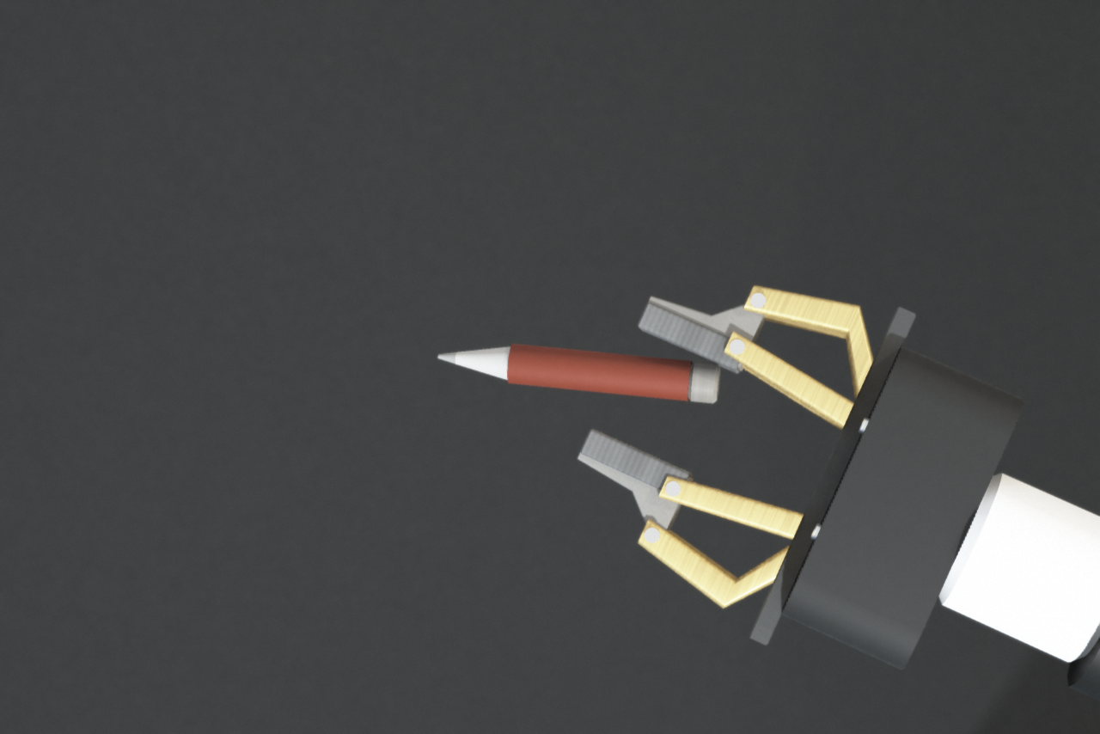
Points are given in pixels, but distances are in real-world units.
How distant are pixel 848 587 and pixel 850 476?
32 millimetres

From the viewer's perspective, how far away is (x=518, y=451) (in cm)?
173.0

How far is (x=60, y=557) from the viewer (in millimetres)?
1726

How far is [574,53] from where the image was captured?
5.704 ft

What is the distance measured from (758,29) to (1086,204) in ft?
1.035

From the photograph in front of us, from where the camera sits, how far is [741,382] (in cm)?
173.3

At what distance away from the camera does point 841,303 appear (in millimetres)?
601

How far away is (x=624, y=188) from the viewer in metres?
1.736

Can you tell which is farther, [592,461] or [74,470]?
[74,470]

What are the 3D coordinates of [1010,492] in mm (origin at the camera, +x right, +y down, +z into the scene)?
(133, 36, 590)

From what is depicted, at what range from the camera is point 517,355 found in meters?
0.618

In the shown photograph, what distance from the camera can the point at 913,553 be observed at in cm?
59.0

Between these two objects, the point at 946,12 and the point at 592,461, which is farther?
the point at 946,12

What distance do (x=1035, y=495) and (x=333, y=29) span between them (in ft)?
4.048

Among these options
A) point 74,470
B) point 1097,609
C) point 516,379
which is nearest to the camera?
point 1097,609

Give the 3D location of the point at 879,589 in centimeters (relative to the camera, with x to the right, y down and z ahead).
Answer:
(9.5, 6.4, 59.0)
